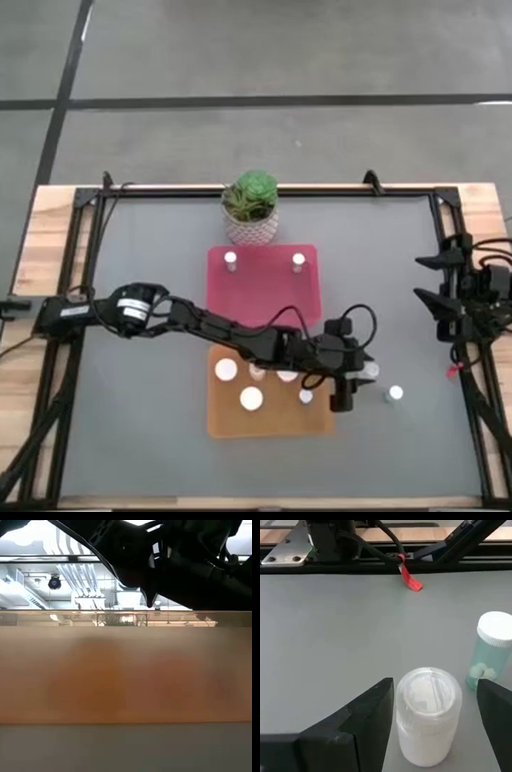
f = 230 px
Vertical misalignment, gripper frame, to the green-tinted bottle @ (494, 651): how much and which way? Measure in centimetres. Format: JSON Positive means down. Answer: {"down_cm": -0.6}
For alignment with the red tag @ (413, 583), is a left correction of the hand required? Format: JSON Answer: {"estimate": true}
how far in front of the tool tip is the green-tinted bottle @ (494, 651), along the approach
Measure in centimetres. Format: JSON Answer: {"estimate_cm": 3.4}
